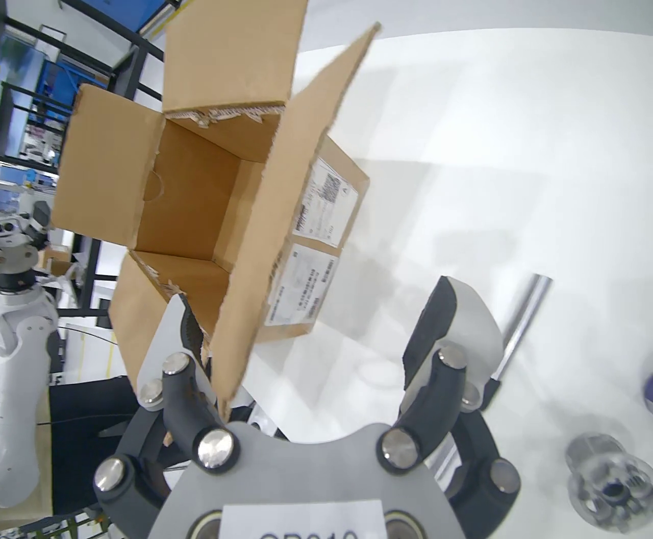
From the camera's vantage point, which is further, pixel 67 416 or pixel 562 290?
pixel 67 416

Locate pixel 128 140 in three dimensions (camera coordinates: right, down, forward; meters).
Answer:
(-0.303, -0.202, 0.373)

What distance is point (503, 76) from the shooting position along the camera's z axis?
24.1 centimetres

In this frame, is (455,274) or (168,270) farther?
(168,270)

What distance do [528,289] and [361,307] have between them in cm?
17.6

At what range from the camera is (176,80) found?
32.8cm

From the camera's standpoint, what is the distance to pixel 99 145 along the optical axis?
0.364 meters

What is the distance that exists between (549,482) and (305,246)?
1.041ft

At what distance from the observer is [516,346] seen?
220mm

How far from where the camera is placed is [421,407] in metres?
0.067

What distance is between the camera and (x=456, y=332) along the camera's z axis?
0.258 ft

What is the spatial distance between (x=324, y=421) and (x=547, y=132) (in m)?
0.422

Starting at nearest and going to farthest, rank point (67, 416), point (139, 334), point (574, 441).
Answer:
point (574, 441)
point (139, 334)
point (67, 416)

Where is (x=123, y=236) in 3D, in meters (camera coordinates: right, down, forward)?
(-0.334, -0.053, 0.409)

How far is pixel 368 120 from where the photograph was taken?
1.110 feet

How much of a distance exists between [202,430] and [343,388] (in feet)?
0.967

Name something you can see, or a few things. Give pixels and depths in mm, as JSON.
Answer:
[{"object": "rod", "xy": [520, 326], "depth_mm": 216}]

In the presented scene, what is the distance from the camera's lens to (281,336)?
31.6 cm
